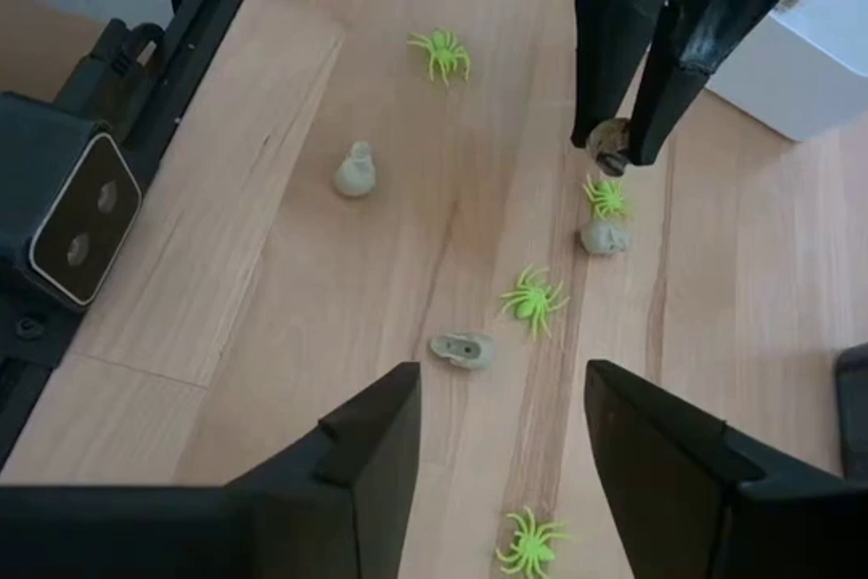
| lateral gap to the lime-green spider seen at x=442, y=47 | 1.4 cm left |
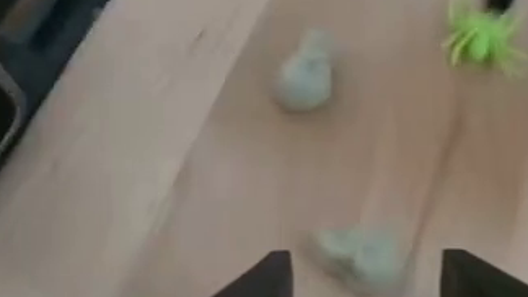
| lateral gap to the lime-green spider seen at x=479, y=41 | 4.2 cm right |
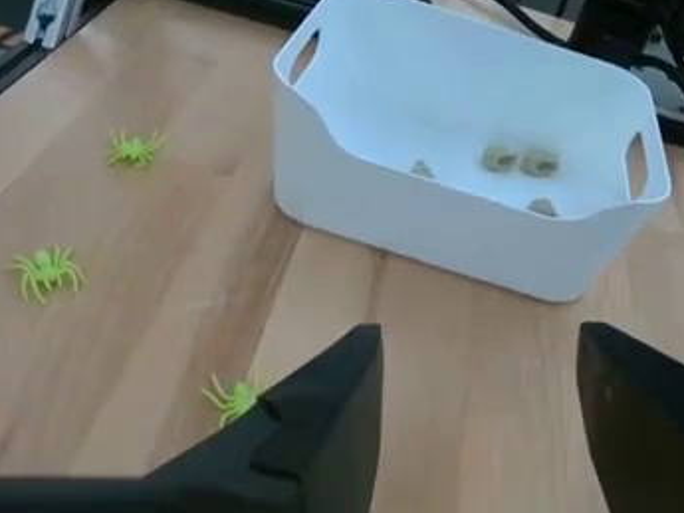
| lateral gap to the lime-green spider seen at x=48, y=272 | 17.0 cm left |
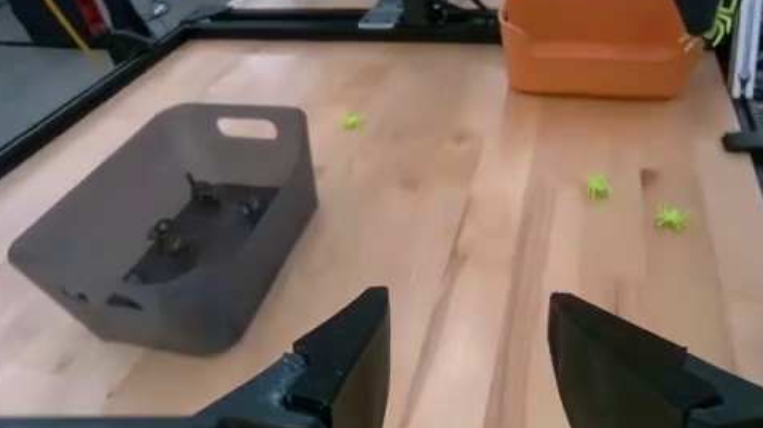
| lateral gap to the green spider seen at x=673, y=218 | 18.8 cm right |
